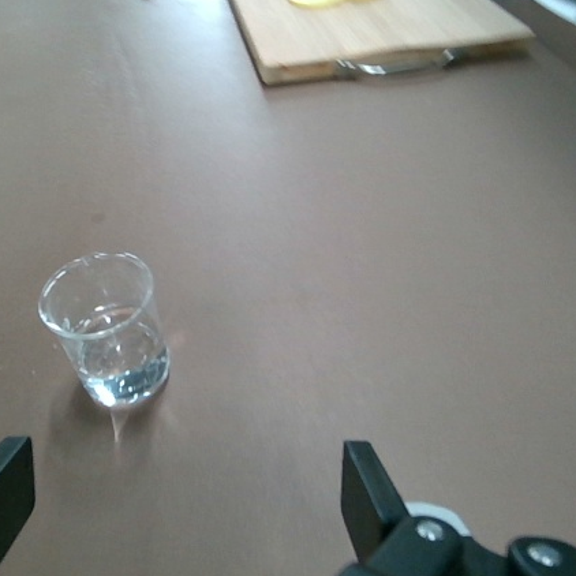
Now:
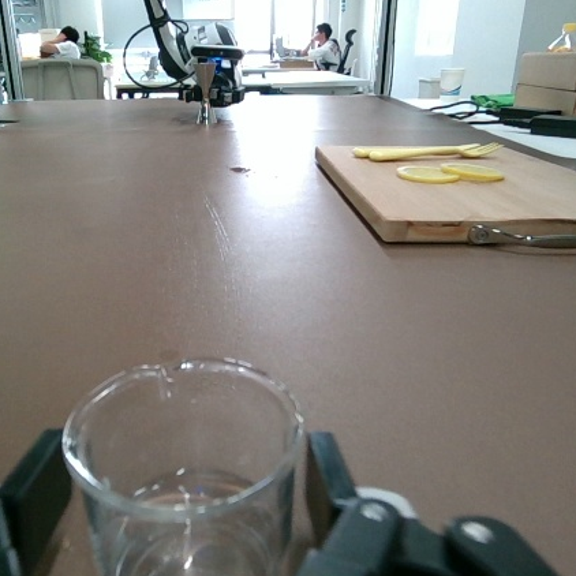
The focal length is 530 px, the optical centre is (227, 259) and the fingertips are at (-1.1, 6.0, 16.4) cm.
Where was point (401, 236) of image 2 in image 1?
[279, 79]
